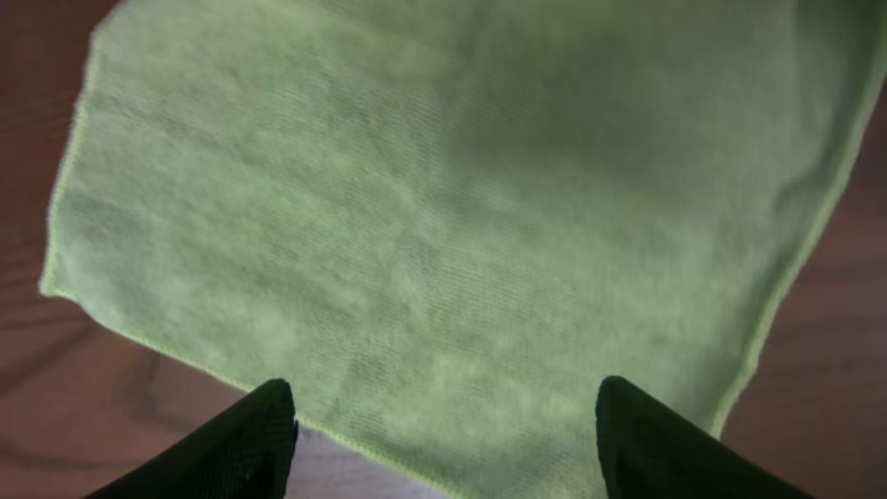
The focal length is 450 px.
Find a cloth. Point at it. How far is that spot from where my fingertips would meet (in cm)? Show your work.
Where the fingertips would meet: at (438, 412), depth ≈ 9.5 cm
Cloth: at (435, 207), depth ≈ 18.6 cm
Ahead = object depth - fingertip depth = 18.6 - 9.5 = 9.1 cm
Right of the fingertips ≈ -0.1 cm
Down from the fingertips ≈ -5.2 cm
Total distance = √(ahead² + right² + down²) = √(9.1² + (-0.1)² + (-5.2)²) = 10.5 cm
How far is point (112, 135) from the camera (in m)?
0.197
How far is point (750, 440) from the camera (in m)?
0.184
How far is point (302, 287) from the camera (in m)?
0.196
